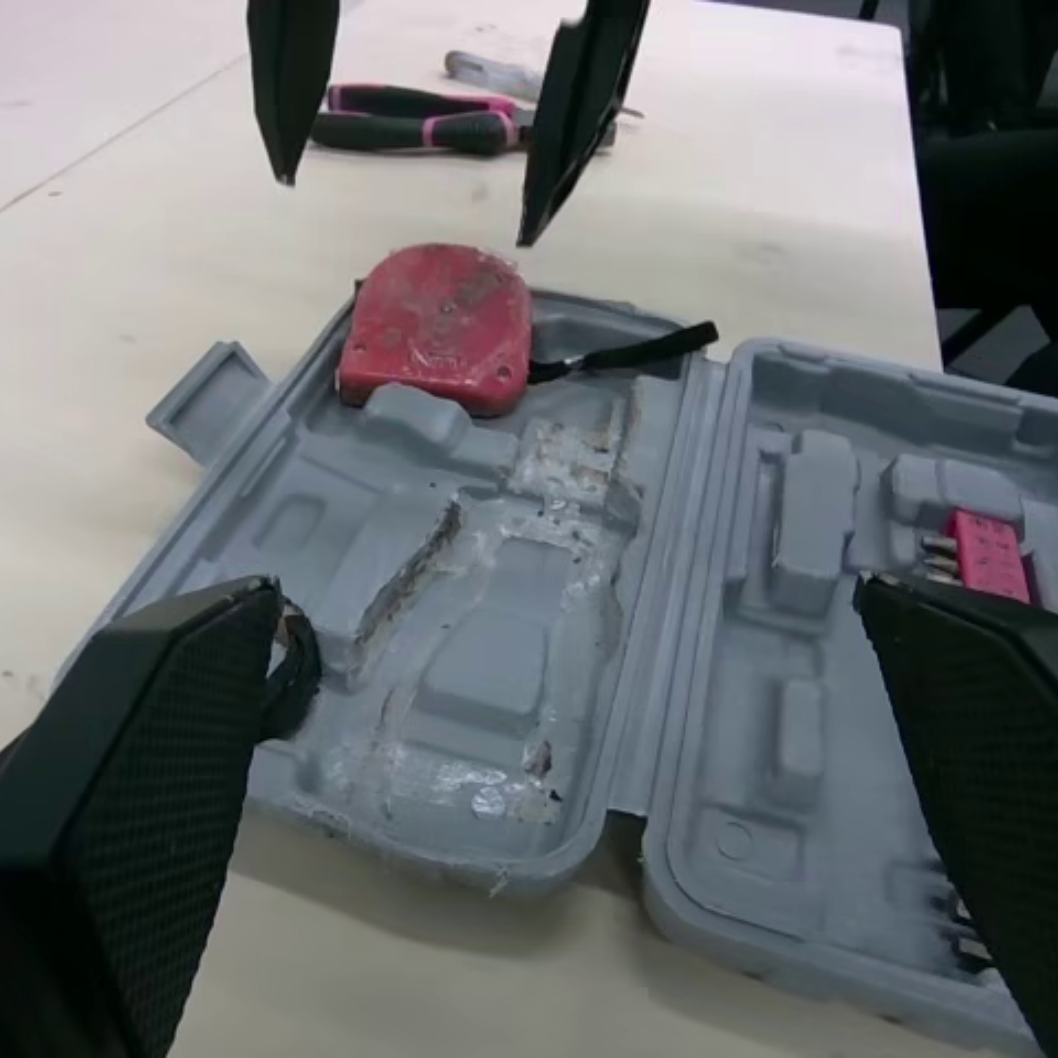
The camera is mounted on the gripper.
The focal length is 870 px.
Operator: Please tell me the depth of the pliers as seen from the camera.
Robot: 45.3 cm
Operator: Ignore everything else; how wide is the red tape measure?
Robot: 5.7 cm
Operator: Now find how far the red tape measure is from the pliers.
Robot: 23.1 cm
